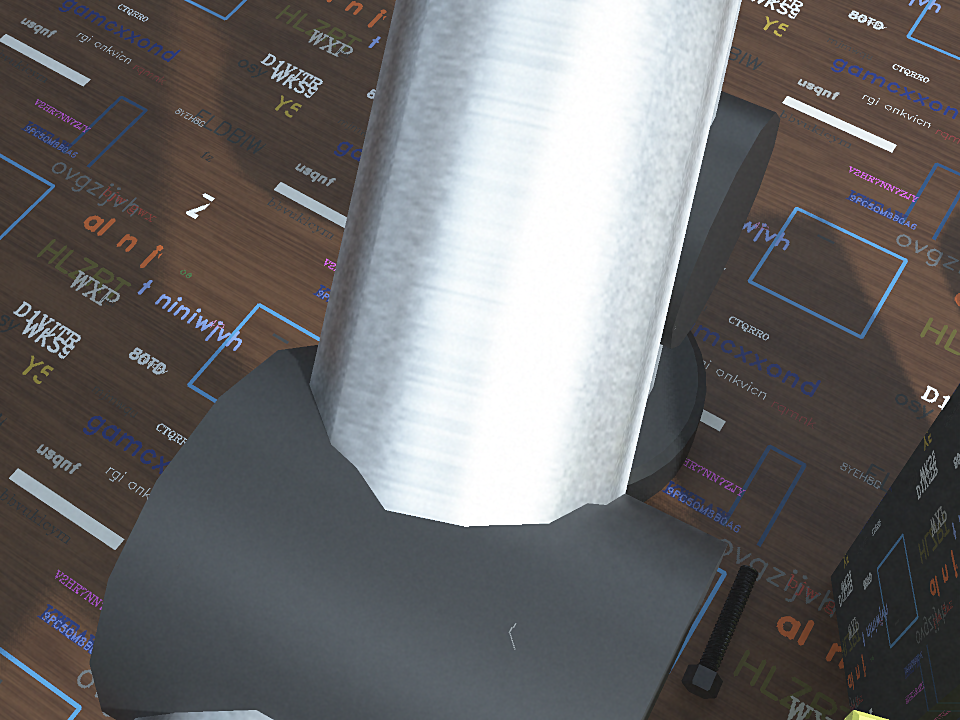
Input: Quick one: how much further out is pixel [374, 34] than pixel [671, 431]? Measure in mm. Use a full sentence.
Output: From the camera, pixel [374, 34] is more distant than pixel [671, 431] by 159 mm.
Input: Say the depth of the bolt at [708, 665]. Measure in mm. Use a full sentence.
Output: The bolt at [708, 665] lies at roughly 480 mm from the camera.
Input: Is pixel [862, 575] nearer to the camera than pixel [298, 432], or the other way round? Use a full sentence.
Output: Of pixel [298, 432] and pixel [862, 575], the shallower in depth is pixel [298, 432].
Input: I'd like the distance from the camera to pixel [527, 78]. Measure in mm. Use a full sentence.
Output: The range from the camera to pixel [527, 78] is 204 mm.
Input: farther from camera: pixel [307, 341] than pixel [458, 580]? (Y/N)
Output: Y.
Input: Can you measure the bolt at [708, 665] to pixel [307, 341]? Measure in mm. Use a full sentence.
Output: Between the bolt at [708, 665] and pixel [307, 341], the distance is 226 mm.
